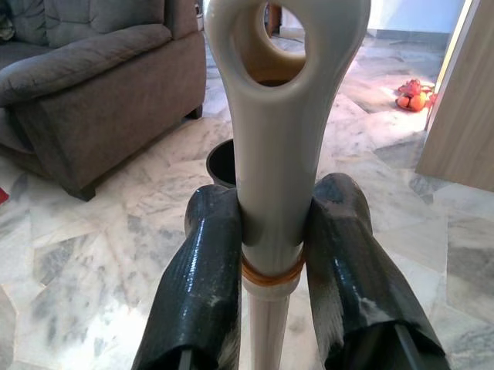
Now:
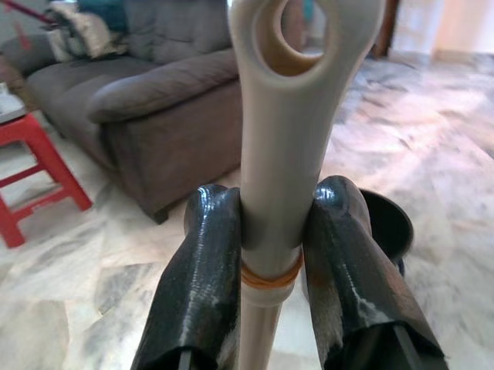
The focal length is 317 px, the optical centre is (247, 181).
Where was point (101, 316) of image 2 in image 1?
[45, 287]
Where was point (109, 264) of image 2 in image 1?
[42, 244]
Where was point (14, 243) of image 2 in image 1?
out of view
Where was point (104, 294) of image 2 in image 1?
[43, 269]
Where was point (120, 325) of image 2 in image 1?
[67, 289]
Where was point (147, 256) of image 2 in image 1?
[80, 229]
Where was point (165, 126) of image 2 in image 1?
[78, 102]
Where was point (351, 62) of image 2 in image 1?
on the gripper
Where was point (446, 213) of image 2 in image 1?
[331, 153]
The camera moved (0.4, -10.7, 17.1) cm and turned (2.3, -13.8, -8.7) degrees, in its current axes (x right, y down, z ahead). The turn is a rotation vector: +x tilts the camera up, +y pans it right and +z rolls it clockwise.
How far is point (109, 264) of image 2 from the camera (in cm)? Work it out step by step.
Same point in image 1: (42, 244)
Lens distortion: small
With the camera's turn undone = (42, 244) rotated by (-2.3, 13.8, 8.7) degrees = (129, 226)
Disparity in y = 226 - 264 = -38 px
Pixels from centre = 226 - 181 = 45 px
Depth = (focal length * move down - pixels from centre * move ahead) / disparity = (317 * (-10.7) - 45 * 17.1) / (-38) = (-3391.9 - 769.5) / (-38) = -4161.4 / (-38) = 109.5 cm
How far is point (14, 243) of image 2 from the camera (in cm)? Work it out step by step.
Same point in image 1: out of view, so can't triangulate
Estimated depth: about 119.0 cm
